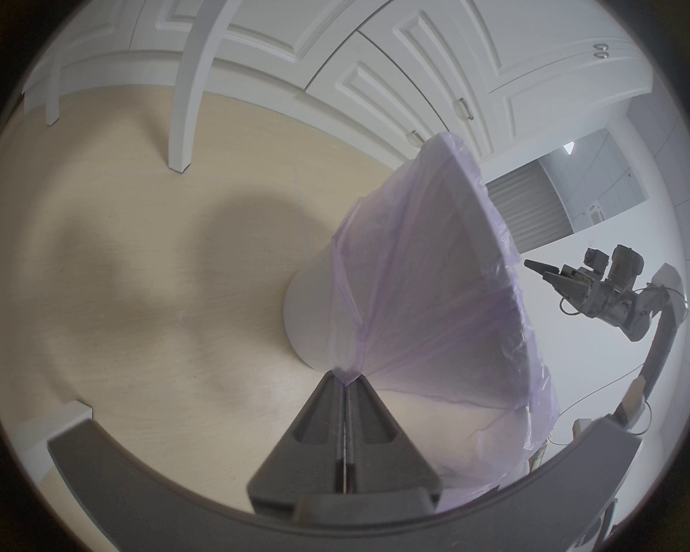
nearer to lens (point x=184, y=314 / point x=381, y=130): Point x=184, y=314.
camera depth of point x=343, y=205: 15.7 inches.
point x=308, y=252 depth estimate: 11.8 inches.
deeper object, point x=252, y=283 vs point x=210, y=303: Point x=252, y=283.
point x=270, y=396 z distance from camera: 7.6 inches.
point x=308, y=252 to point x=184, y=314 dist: 7.7 inches.
